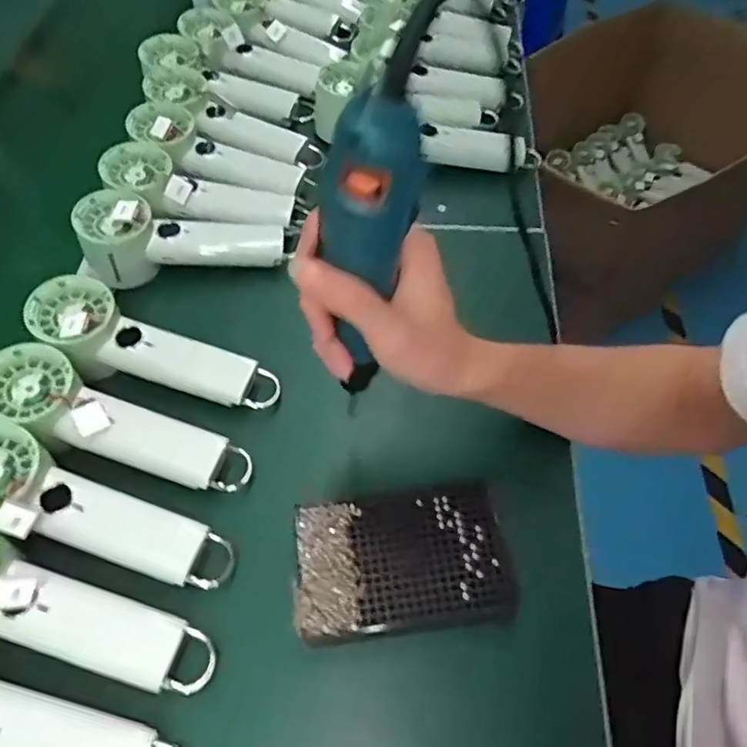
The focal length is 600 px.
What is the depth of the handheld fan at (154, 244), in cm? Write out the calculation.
Endpoints: (70, 214), (286, 261)
Physical span ~ 19.8 cm
Span in pixels = sqrt((286 - 70)**2 + (261 - 214)**2) = 221 px
Depth = focal length * physical span / span in pixels = 600 * 19.8 / 221 = 53.8 cm
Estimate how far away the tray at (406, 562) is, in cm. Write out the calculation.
Endpoints: (294, 580), (509, 552)
Physical span ~ 14.5 cm
Span in pixels = sqrt((509 - 294)**2 + (580 - 552)**2) = 217 px
Depth = focal length * physical span / span in pixels = 600 * 14.5 / 217 = 40.1 cm
